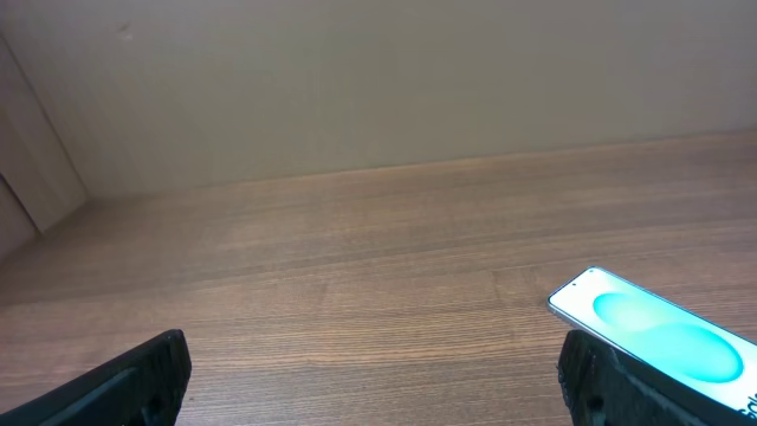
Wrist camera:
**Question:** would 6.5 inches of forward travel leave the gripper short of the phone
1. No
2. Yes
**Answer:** 1

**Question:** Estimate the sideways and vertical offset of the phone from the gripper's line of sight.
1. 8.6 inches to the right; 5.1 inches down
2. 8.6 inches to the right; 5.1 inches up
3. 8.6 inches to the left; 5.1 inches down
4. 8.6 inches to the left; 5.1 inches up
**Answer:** 1

